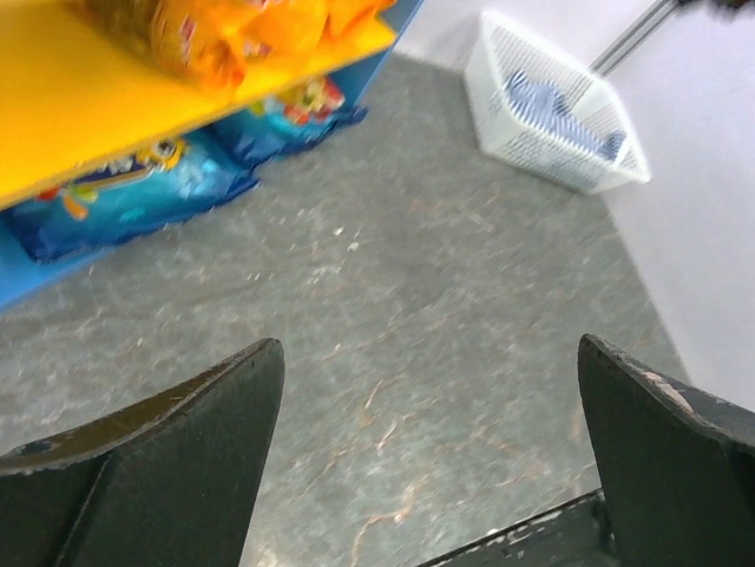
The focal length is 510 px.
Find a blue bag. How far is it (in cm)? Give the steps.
Location: (178, 177)
Opposite edges: (21, 243), (229, 158)
Apparent size = sqrt((229 - 21)^2 + (243 - 158)^2) = 225 px
Real size: about 18.5 cm
Depth = focal length * real size / apparent size = 510 * 18.5 / 225 = 41.9 cm
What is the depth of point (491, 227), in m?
0.743
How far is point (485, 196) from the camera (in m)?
0.771
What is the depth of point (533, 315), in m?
0.704
